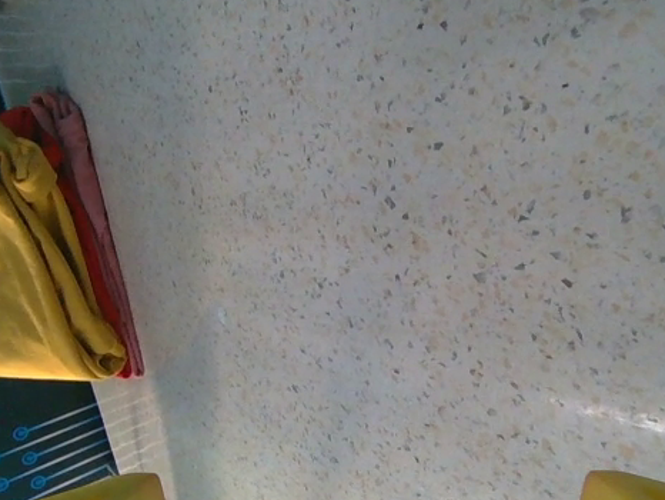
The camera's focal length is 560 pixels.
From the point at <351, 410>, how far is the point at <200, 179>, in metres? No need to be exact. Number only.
0.14
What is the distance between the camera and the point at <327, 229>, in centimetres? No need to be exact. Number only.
21
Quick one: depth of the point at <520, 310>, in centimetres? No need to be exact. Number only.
15
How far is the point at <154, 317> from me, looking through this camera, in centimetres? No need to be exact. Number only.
42
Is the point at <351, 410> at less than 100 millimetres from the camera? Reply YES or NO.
NO
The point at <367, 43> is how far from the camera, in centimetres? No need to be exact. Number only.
17
